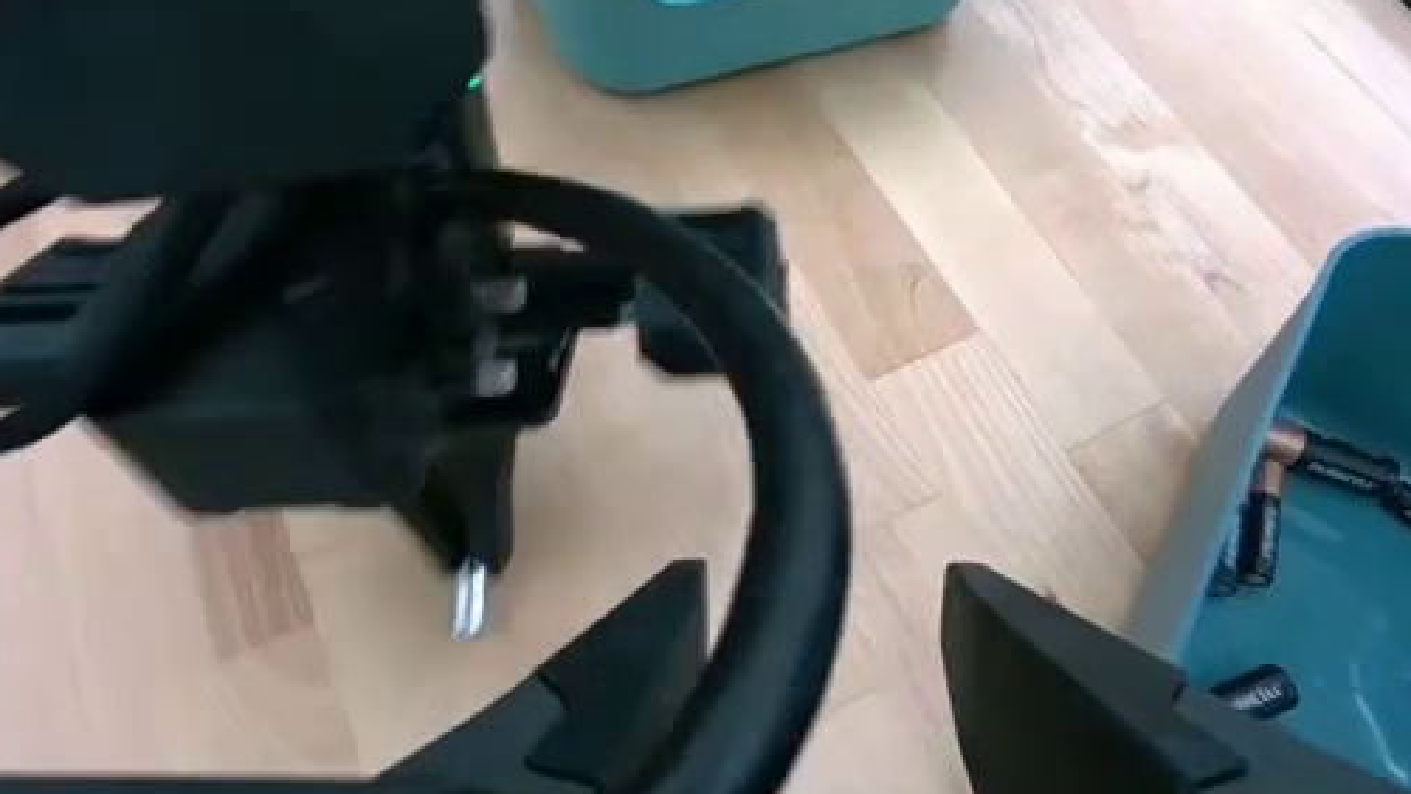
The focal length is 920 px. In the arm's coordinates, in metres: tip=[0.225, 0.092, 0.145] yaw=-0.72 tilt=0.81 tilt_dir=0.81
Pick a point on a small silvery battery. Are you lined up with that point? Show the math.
Small silvery battery: pixel (474, 598)
Going straight down, the gripper lands at: (757, 751)
Error right in the picture ≈ -0.082 m
Error up in the picture ≈ 0.041 m
Picture right, in the arm's axes = (cos(yaw), sin(yaw)) = (cos(-0.72), sin(-0.72)) = (0.752, -0.659)
Picture up, in the arm's axes = (-sin(yaw), cos(yaw)) = (0.659, 0.752)
Move = error right * picture right + error up * picture up = -0.082 * (0.752, -0.659) + 0.041 * (0.659, 0.752) = (-0.035, 0.085) m
Goal = tip + move = (0.225, 0.092) + (-0.035, 0.085) = (0.190, 0.177) m
Distance to move = sqrt((-0.035)^2 + 0.085^2) = 0.092 m
Lined up (within 0.02 m)? 0.092 >= 0.02, so no
